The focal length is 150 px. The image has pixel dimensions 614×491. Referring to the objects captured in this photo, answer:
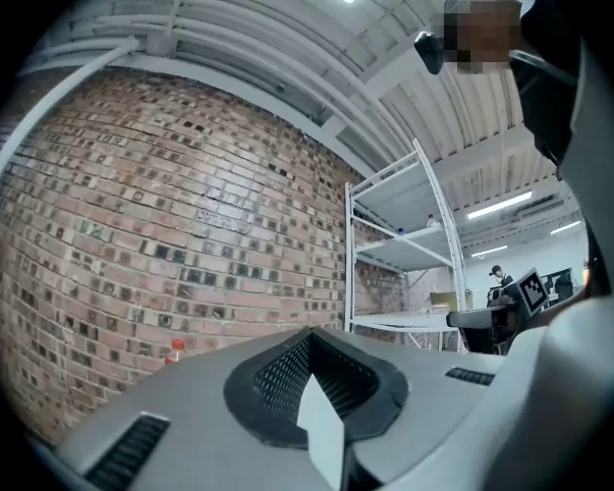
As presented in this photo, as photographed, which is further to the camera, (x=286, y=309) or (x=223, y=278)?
(x=286, y=309)

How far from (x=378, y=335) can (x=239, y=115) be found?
1870 mm

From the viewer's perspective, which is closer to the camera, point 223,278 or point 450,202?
point 223,278

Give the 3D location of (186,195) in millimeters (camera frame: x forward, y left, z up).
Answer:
(553, 515, 215)

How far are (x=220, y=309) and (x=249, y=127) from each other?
1036mm

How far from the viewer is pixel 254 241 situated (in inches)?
27.05

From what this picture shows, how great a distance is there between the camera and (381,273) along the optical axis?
1.238 meters

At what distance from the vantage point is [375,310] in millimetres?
1089

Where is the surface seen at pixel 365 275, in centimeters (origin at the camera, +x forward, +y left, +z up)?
(109.8, -43.4, -22.6)

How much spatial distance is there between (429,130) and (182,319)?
105.62 inches

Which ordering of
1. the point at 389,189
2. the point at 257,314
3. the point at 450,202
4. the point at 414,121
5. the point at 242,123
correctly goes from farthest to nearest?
the point at 450,202, the point at 414,121, the point at 389,189, the point at 242,123, the point at 257,314

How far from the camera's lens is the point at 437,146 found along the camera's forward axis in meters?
1.443

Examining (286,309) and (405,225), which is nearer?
(286,309)

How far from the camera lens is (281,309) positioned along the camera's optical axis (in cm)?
68.2

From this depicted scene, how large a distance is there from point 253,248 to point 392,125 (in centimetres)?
149.4

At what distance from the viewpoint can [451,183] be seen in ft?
6.269

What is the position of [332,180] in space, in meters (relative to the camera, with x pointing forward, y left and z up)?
(1.141, -0.196, 0.506)

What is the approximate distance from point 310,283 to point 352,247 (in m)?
0.385

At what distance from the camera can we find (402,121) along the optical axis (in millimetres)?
1285

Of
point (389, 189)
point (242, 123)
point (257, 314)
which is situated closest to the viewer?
point (257, 314)

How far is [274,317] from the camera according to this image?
65.1 centimetres

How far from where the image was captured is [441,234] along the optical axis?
60.7 cm

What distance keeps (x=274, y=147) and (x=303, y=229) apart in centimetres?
57.9
